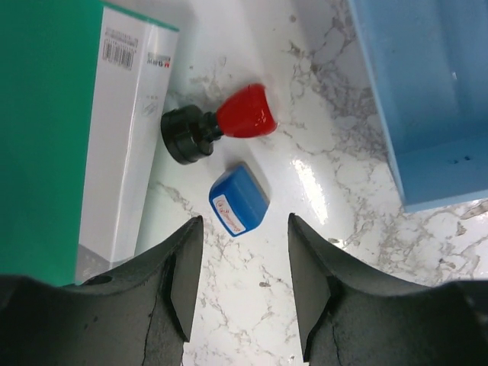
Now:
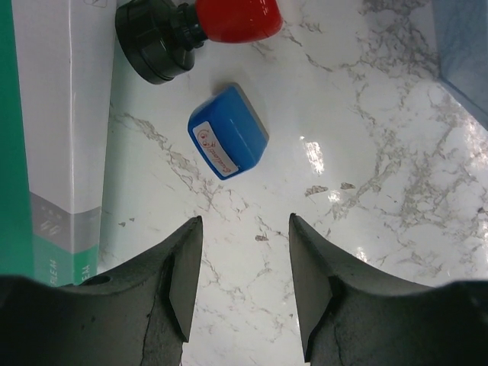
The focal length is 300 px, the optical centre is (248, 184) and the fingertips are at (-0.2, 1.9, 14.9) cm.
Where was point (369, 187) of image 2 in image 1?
[350, 241]
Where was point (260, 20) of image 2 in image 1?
[262, 124]
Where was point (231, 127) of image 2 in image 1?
[239, 195]
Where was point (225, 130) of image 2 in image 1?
[235, 197]
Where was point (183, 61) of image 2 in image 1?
[205, 149]
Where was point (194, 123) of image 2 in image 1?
[213, 195]
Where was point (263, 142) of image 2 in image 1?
[265, 206]
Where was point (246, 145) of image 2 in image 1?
[251, 208]
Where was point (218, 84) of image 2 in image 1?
[230, 163]
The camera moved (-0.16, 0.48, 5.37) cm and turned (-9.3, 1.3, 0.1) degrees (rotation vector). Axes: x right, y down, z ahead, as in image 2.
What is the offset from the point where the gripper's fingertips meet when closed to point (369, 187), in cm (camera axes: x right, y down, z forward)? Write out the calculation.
Match in image 1: (350, 241)
Lens distortion: small
Corrected for the turn = (350, 241) rotated by (9.3, -1.3, -0.1) degrees = (341, 191)
Parallax in x = 341 - 369 = -28 px
Pixels from centre = 341 - 248 = 93 px
Depth = (focal length × move right - pixels from centre × move ahead) / parallax = (300 × (-0.16) - 93 × 5.37) / (-28) = (-48 - 499.41) / (-28) = -547.41 / (-28) = 19.6 cm
Right of the camera = (x - centre x) × depth / focal length = (369 - 248) × 19.6 / 300 = 7.9 cm
Down from the camera = (y - centre y) × depth / focal length = (187 - 184) × 19.6 / 300 = 0.2 cm
From the fingertips = (right, down, depth) - fingertips = (7.9, 0.2, 19.6) - (-0.2, 1.9, 14.9) = (8.1, -1.7, 4.7) cm
If I closed now, would that point be between the fingertips? no
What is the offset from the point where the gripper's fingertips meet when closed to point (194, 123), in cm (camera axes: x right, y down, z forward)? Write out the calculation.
Match in image 1: (213, 195)
Lens distortion: small
Corrected for the turn = (213, 195) rotated by (9.3, -1.3, -0.1) degrees = (206, 146)
Parallax in y = 146 - 123 = 23 px
Pixels from centre = 146 - 184 = -38 px
Depth = (focal length × move down - pixels from centre × move ahead) / parallax = (300 × 0.48 - (-38) × 5.37) / 23 = (144 - (-204.06)) / 23 = 348.06 / 23 = 15.1 cm
Right of the camera = (x - centre x) × depth / focal length = (194 - 248) × 15.1 / 300 = -2.7 cm
Down from the camera = (y - centre y) × depth / focal length = (123 - 184) × 15.1 / 300 = -3.1 cm
From the fingertips = (right, down, depth) - fingertips = (-2.7, -3.1, 15.1) - (-0.2, 1.9, 14.9) = (-2.5, -5.0, 0.2) cm
If I closed now, would that point be between the fingertips? no
